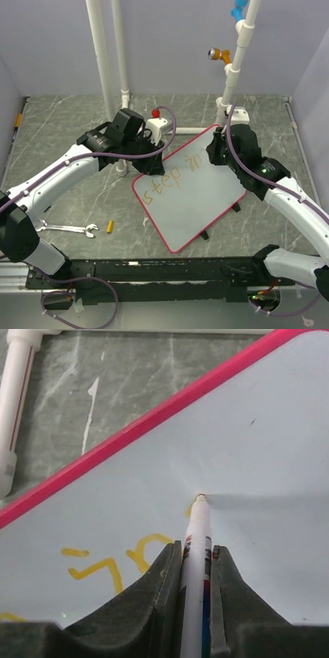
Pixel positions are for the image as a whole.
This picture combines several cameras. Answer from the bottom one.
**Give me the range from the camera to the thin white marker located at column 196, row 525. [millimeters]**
Roughly 155 millimeters

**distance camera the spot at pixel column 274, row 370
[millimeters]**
Roughly 164 millimeters

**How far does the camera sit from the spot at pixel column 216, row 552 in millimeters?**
Roughly 127 millimeters

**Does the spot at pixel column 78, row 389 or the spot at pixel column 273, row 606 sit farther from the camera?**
The spot at pixel column 78, row 389

